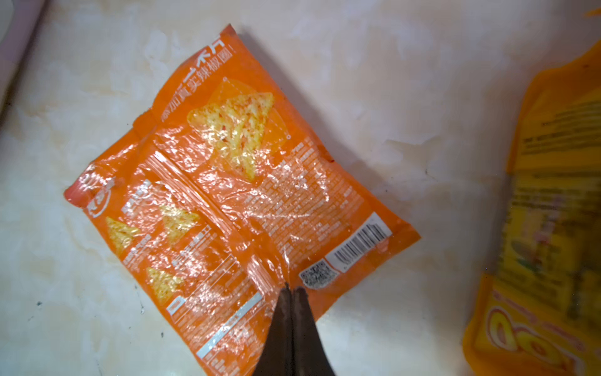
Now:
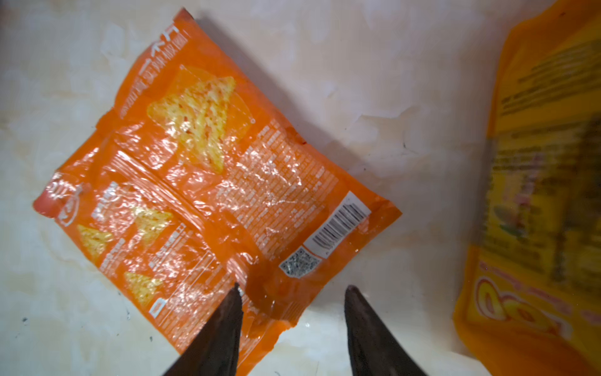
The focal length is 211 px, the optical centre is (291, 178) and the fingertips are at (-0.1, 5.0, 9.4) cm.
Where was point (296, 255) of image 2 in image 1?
[317, 266]
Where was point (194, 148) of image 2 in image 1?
[228, 155]
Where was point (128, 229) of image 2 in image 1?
[155, 226]
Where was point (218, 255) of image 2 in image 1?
[239, 259]
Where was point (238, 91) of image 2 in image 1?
[276, 107]
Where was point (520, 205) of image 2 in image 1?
[539, 242]
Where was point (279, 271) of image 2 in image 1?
[299, 280]
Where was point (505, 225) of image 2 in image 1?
[523, 260]
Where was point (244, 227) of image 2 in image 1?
[268, 234]
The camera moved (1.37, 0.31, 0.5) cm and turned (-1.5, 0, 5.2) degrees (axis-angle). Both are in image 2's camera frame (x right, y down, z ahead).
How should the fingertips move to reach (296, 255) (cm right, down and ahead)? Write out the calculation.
Match in image 1: (317, 266)
Lens distortion: small
Corrected for the turn = (317, 266) rotated by (1.5, 0, -5.2) degrees = (324, 257)
Disparity in x = 324 - 296 = 28 px
Pixels from centre = 324 - 291 = 33 px
Depth = (focal length * move right - pixels from centre * move ahead) / disparity = (211 * 1.37 - 33 * 0.5) / 28 = (289.07 - 16.5) / 28 = 272.57 / 28 = 9.7 cm
Right of the camera ≈ 0.2 cm
Down from the camera ≈ 3.3 cm
Offset = (right, down, depth) - fingertips = (0.2, 3.3, 9.7) - (-0.1, 5.0, 9.4) = (0.3, -1.7, 0.3) cm
Would the fingertips close on that exact spot? maybe
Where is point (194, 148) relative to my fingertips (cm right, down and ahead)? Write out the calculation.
Match in image 1: (228, 155)
Lens distortion: small
Corrected for the turn = (228, 155) rotated by (1.5, 0, -5.2) degrees = (226, 155)
Disparity in x = 226 - 194 = 32 px
Pixels from centre = 226 - 291 = -65 px
Depth = (focal length * move right - pixels from centre * move ahead) / disparity = (211 * 1.37 - (-65) * 0.5) / 32 = (289.07 - (-32.5)) / 32 = 321.57 / 32 = 10.0 cm
Right of the camera = (x - centre x) * depth / focal length = (194 - 291) * 10.0 / 211 = -4.6 cm
Down from the camera = (y - centre y) * depth / focal length = (148 - 178) * 10.0 / 211 = -1.4 cm
Offset = (right, down, depth) - fingertips = (-4.6, -1.4, 10.0) - (-0.1, 5.0, 9.4) = (-4.5, -6.4, 0.6) cm
Would the fingertips close on that exact spot? no
